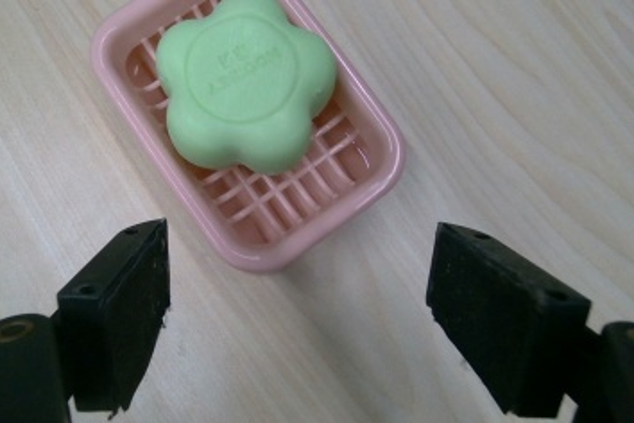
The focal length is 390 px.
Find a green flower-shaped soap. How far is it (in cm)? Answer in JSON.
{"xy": [244, 83], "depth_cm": 13.1}
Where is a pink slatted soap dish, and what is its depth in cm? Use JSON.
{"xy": [346, 192], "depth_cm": 15.4}
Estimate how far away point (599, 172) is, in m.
0.177
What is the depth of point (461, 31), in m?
0.186
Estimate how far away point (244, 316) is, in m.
0.175
